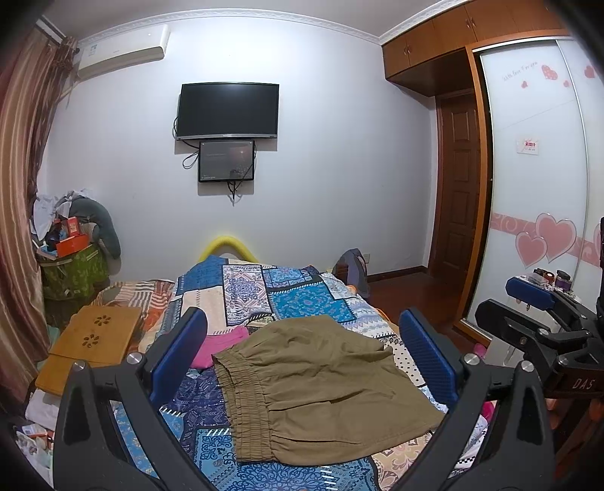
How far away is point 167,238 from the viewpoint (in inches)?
60.51

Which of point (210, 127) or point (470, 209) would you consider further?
point (470, 209)

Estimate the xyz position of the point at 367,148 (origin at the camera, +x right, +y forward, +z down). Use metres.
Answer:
(0.567, 1.898, -0.841)

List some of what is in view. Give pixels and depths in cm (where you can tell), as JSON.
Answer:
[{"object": "wooden lap desk", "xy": [91, 343]}, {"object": "heart-patterned wardrobe door", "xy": [544, 226]}, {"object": "bed", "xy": [295, 302], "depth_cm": 78.5}, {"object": "pink garment", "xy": [223, 345]}]

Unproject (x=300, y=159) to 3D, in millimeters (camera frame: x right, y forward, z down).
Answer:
(-22, 1737, -649)

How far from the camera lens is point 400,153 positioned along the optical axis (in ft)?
6.656

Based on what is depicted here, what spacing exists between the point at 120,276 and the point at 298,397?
1.847 meters

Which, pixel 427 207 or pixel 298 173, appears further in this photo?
pixel 427 207

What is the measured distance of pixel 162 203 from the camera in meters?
1.468

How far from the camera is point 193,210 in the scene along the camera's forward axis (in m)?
1.568

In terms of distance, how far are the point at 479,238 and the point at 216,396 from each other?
155.9 centimetres

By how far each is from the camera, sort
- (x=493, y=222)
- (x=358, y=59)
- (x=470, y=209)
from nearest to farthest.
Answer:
(x=493, y=222), (x=358, y=59), (x=470, y=209)

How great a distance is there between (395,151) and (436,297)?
1461mm

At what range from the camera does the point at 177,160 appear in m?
1.435

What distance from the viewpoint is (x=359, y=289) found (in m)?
1.781

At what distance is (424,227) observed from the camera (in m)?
2.380

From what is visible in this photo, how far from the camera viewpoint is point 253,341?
0.530 m

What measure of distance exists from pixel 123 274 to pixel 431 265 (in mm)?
3065
